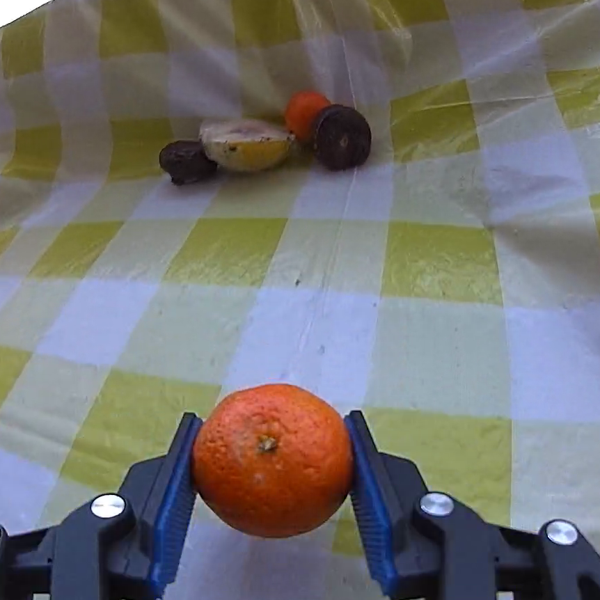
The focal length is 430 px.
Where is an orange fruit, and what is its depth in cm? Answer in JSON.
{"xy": [270, 456], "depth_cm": 9.3}
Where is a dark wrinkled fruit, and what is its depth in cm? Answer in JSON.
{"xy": [340, 129], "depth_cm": 24.7}
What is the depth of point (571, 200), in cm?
16.8
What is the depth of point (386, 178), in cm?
24.8
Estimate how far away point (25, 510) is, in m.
0.14
